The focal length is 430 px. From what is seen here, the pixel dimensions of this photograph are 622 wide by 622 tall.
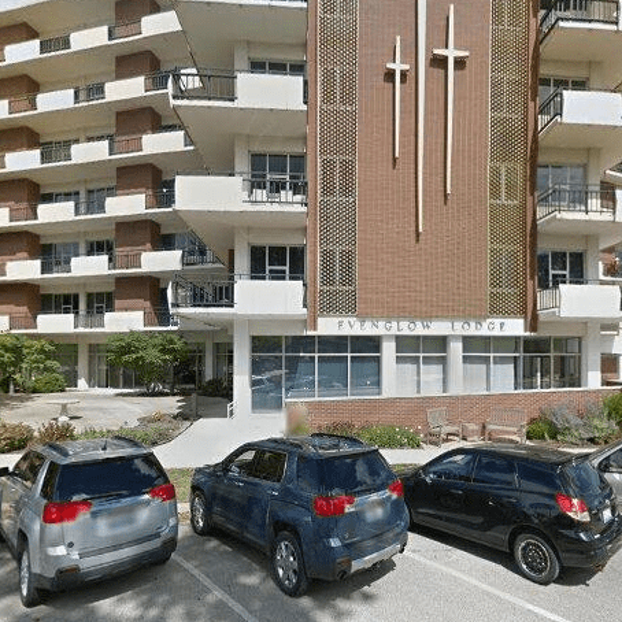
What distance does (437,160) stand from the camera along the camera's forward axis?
17665 mm

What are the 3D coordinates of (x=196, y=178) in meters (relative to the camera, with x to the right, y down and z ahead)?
(-4.01, -4.64, 16.52)

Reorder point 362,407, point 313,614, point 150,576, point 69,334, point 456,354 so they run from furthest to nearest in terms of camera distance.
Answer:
point 69,334, point 456,354, point 362,407, point 150,576, point 313,614

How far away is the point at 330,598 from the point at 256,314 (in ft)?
39.1

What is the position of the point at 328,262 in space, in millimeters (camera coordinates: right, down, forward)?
(735, -1835, 17276)

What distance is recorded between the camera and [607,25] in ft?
55.5

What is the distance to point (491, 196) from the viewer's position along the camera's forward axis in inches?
701

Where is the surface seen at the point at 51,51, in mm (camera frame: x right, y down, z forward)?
(-16375, -16343, 31103)

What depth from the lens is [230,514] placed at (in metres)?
6.13

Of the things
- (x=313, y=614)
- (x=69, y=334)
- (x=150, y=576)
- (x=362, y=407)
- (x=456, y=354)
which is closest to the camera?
(x=313, y=614)

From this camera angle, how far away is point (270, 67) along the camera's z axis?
61.8ft

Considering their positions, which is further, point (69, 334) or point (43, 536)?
point (69, 334)

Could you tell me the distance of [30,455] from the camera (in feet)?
20.2

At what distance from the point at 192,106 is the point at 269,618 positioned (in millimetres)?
16433

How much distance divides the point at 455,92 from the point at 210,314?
1307 cm

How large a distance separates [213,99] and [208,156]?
376cm

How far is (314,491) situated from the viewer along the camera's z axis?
4900 mm

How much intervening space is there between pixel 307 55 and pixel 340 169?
447cm

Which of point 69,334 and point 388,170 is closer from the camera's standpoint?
point 388,170

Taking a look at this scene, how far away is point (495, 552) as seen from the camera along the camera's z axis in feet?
19.8

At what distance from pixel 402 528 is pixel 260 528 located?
1847 mm

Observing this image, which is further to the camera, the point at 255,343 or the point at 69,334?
the point at 69,334

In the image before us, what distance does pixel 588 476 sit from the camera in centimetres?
536
